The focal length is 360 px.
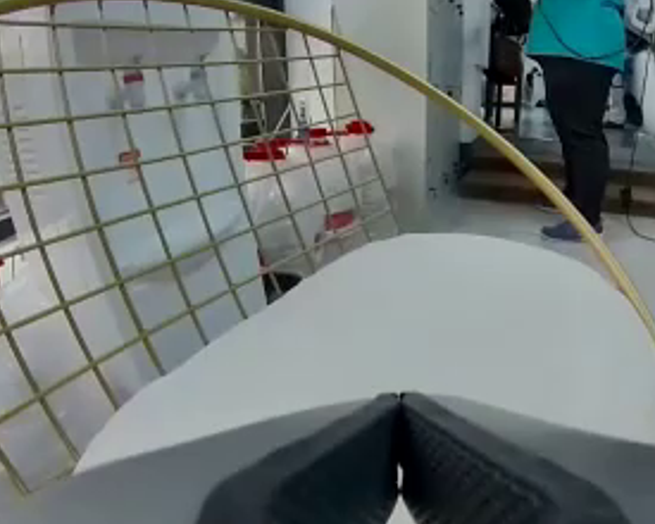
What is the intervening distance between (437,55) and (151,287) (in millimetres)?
1395

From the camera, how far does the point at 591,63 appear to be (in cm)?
99.7

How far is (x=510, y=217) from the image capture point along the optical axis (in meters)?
1.65

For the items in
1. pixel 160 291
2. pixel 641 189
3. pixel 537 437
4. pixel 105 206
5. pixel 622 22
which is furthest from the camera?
pixel 641 189

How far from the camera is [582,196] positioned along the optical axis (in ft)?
4.24

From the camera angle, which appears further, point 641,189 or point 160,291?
point 641,189

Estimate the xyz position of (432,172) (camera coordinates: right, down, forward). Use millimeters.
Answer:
(459, -394, 1499)

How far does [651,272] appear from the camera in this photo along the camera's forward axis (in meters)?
1.06

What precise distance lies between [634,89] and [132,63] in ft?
5.97

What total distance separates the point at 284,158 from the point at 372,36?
75.1cm

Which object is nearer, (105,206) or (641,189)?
(105,206)

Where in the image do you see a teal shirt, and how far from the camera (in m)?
[582,13], 0.945 m

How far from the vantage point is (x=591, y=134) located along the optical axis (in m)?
1.15

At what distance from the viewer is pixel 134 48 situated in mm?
365

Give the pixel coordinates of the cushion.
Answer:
(415, 322)

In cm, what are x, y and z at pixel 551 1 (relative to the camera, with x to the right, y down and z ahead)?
(86.6, -104.0, 102.2)

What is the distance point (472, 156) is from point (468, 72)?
0.55 metres

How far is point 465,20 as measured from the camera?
1.69 metres

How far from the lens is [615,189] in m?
1.64
